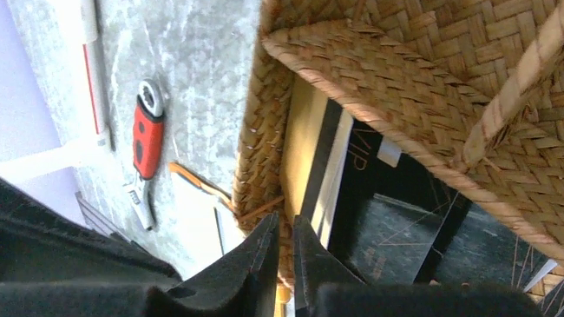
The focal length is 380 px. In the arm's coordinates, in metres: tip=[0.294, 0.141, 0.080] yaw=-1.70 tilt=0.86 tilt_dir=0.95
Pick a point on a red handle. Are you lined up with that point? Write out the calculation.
Red handle: pixel (148, 123)
Going straight down, the gripper lands at: (320, 202)
Gap right in the image: about -0.247 m
Gap up in the image: about -0.040 m, after correcting for the viewing angle (in raw pixels, the point is above the landing spot)
Image right, in the arm's axes = (cos(yaw), sin(yaw)) = (cos(-1.70), sin(-1.70)) = (-0.129, -0.992)
Image up, in the arm's axes = (-sin(yaw), cos(yaw)) = (0.992, -0.129)
Move = gap right * image right + gap up * image up = -0.247 * (-0.129, -0.992) + (-0.040) * (0.992, -0.129) = (-0.008, 0.250) m
Goal = tip + move = (0.294, 0.141) + (-0.008, 0.250) = (0.286, 0.391) m
Distance to move = sqrt((-0.008)^2 + 0.250^2) = 0.250 m
Lined up (within 0.02 m)? 0.250 >= 0.02, so no
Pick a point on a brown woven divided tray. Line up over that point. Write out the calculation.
Brown woven divided tray: pixel (494, 63)
Going straight down, the gripper lands at: (320, 202)
Gap right in the image: about 0.040 m
Gap up in the image: about 0.058 m
Image right, in the arm's axes = (cos(yaw), sin(yaw)) = (cos(-1.70), sin(-1.70)) = (-0.129, -0.992)
Image up, in the arm's axes = (-sin(yaw), cos(yaw)) = (0.992, -0.129)
Move = gap right * image right + gap up * image up = 0.040 * (-0.129, -0.992) + 0.058 * (0.992, -0.129) = (0.052, -0.047) m
Goal = tip + move = (0.294, 0.141) + (0.052, -0.047) = (0.346, 0.094) m
Distance to move = sqrt(0.052^2 + (-0.047)^2) = 0.070 m
Lined up before moving (within 0.02 m)? 0.070 >= 0.02, so no
